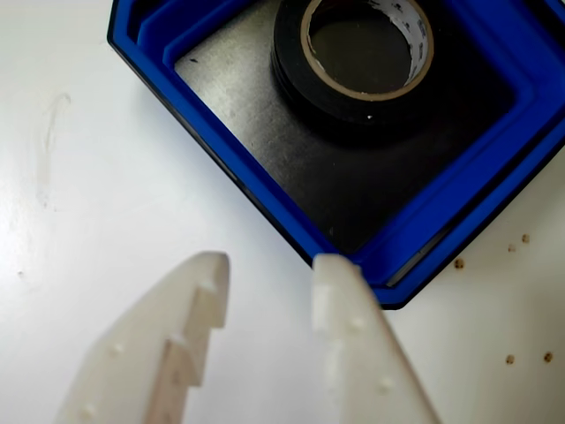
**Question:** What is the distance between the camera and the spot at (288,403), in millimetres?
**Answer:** Roughly 169 millimetres from the viewpoint.

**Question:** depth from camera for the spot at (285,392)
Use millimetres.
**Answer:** Depth: 169 millimetres.

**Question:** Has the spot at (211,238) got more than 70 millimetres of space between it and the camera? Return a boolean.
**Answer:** true

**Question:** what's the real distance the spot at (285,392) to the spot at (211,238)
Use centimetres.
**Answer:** That's roughly 13.3 centimetres.

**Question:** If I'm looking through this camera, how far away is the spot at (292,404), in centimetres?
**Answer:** Estimated at 16.9 centimetres.

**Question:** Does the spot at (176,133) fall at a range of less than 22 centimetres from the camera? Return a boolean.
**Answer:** true

